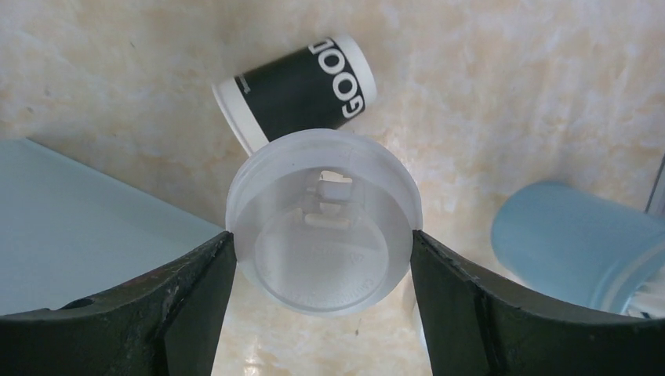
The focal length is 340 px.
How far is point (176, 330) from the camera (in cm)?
8.9
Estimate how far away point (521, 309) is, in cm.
6.8
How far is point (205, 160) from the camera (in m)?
0.328
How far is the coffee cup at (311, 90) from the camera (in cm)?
26.1
